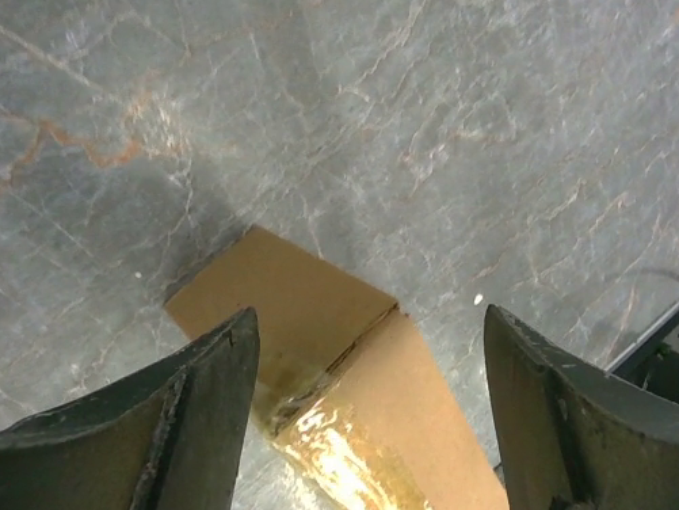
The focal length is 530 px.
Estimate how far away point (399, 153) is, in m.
0.256
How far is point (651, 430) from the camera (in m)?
0.064
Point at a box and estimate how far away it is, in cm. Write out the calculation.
Pixel: (355, 402)
Edge pixels: (298, 470), (434, 360)
Apparent size = sqrt((434 - 298)**2 + (470 - 360)**2) = 175 px
True size ~ 5.2 cm
Distance from the camera = focal length * true size / apparent size = 530 * 5.2 / 175 = 15.7 cm
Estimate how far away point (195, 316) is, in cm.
19.1
